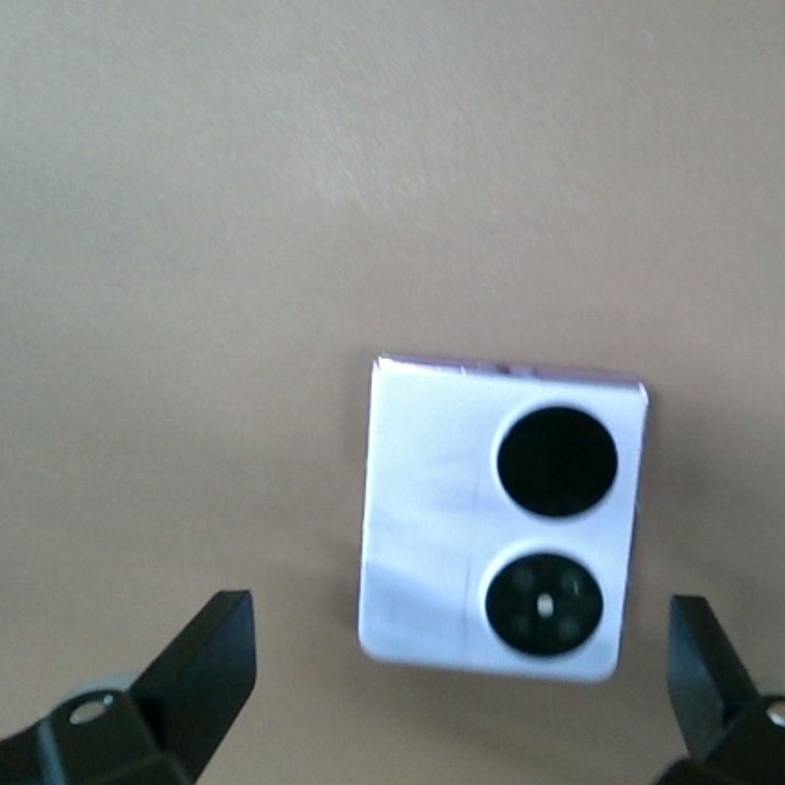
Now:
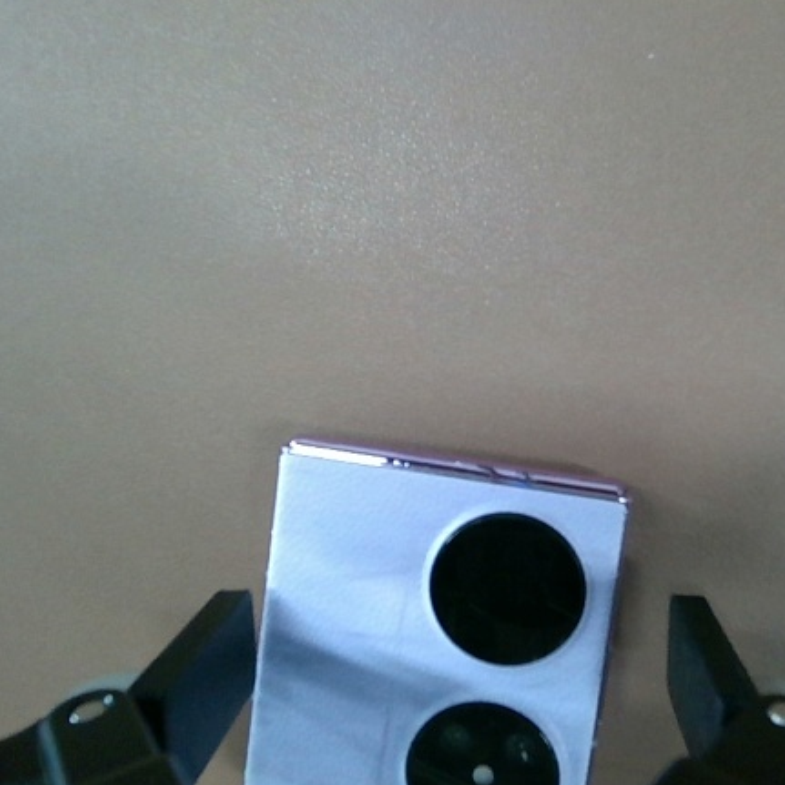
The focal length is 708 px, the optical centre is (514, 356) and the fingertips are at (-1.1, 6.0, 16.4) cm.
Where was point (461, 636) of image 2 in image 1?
[523, 498]
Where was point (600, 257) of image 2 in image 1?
[614, 202]
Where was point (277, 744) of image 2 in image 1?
[382, 595]
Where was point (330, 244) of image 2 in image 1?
[396, 202]
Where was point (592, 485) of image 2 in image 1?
[619, 380]
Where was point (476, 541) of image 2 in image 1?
[530, 426]
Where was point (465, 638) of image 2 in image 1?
[526, 499]
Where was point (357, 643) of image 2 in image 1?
[442, 512]
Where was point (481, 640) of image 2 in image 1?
[540, 501]
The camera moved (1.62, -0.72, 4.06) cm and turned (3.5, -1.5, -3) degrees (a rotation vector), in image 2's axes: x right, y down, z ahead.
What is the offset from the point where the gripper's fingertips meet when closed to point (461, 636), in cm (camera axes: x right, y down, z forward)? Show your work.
In image 1: (523, 498)
Lens distortion: small
With the camera's turn undone = (523, 498) rotated by (-3.5, 1.5, 3) degrees = (533, 544)
Parallax in y = 544 - 636 = -92 px
Pixels from centre = 544 - 356 = 188 px
Depth = (focal length * move down - pixels from centre * move ahead) / parallax = (708 * (-0.72) - 188 * 4.06) / (-92) = (-509.76 - 763.28) / (-92) = -1273.04 / (-92) = 13.8 cm
Right of the camera = (x - centre x) * depth / focal length = (461 - 514) * 13.8 / 708 = -1.0 cm
Down from the camera = (y - centre y) * depth / focal length = (636 - 356) * 13.8 / 708 = 5.5 cm
Offset = (right, down, depth) - fingertips = (-1.0, 5.5, 13.8) - (-1.1, 6.0, 16.4) = (0.1, -0.5, -2.6) cm
If I closed now, would that point be between the fingertips? maybe
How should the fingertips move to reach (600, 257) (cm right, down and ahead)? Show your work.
In image 1: (614, 202)
Lens distortion: small
With the camera's turn undone = (614, 202) rotated by (-3.5, 1.5, 3) degrees = (639, 252)
Parallax in x = 639 - 600 = 39 px
Pixels from centre = 639 - 514 = 125 px
Depth = (focal length * move right - pixels from centre * move ahead) / parallax = (708 * 1.62 - 125 * 4.06) / 39 = (1146.96 - 507.5) / 39 = 639.46 / 39 = 16.4 cm
Right of the camera = (x - centre x) * depth / focal length = (600 - 514) * 16.4 / 708 = 2.0 cm
Down from the camera = (y - centre y) * depth / focal length = (257 - 356) * 16.4 / 708 = -2.3 cm
Offset = (right, down, depth) - fingertips = (2.0, -2.3, 16.4) - (-1.1, 6.0, 16.4) = (3.1, -8.3, 0.0) cm
If I closed now, would that point be between the fingertips? no
